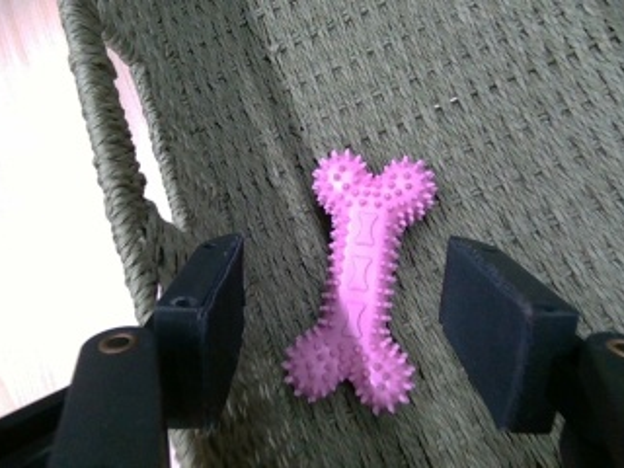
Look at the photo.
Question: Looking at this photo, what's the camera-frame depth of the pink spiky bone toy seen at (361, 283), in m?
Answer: 0.19

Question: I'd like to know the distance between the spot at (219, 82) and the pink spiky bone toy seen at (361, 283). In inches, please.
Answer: 6

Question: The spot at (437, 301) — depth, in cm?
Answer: 21

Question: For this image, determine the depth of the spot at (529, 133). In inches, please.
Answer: 9

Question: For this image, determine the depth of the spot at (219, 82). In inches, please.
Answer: 10

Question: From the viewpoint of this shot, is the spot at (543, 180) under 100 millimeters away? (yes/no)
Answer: no

